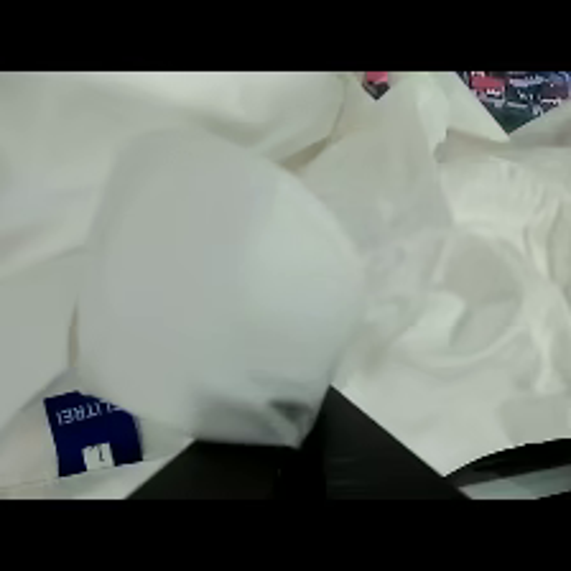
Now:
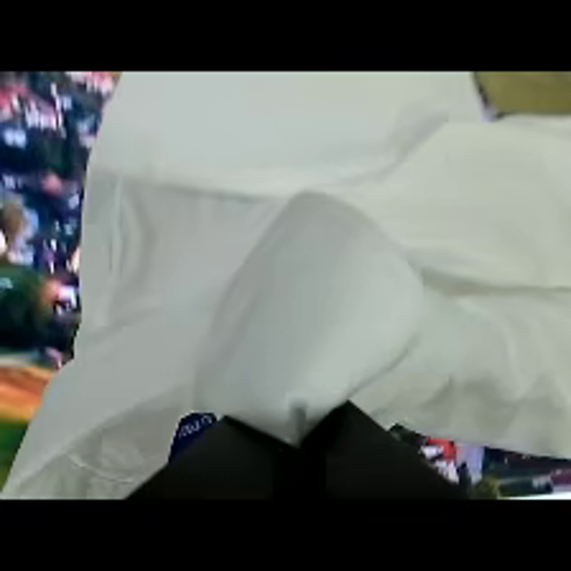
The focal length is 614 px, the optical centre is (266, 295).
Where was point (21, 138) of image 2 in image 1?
out of view
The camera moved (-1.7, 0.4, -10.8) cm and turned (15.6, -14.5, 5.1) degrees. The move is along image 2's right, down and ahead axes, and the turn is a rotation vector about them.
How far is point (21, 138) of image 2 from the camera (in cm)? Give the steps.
Same point in image 1: out of view, so can't triangulate
Estimated depth ≈ 35.4 cm
